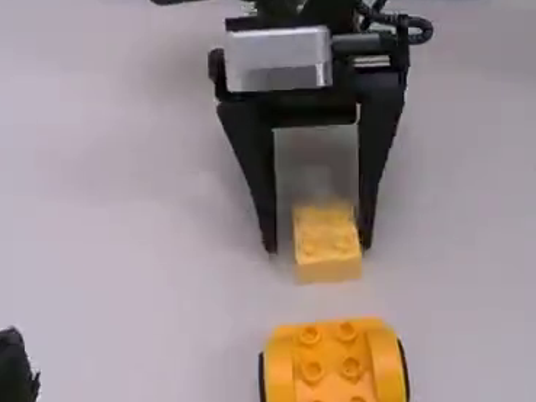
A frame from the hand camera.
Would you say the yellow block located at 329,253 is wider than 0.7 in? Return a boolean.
true
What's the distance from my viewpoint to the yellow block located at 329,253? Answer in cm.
The yellow block located at 329,253 lies at roughly 28.4 cm from the camera.
